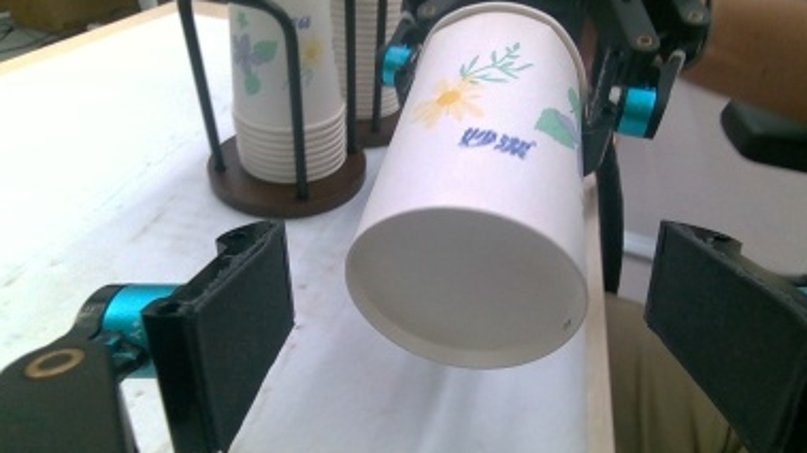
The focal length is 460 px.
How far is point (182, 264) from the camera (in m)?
0.26
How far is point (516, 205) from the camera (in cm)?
9.5
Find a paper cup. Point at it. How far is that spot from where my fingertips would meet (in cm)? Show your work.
Where the fingertips would meet: at (467, 270), depth ~ 11.4 cm
Paper cup: at (467, 286), depth ~ 10.7 cm
Ahead = object depth - fingertip depth = 10.7 - 11.4 = -0.7 cm
Right of the fingertips ~ -0.1 cm
Down from the fingertips ~ 0.3 cm
Distance = sqrt(ahead**2 + right**2 + down**2) = sqrt((-0.7)**2 + (-0.1)**2 + 0.3**2) = 0.8 cm
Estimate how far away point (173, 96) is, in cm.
40.6
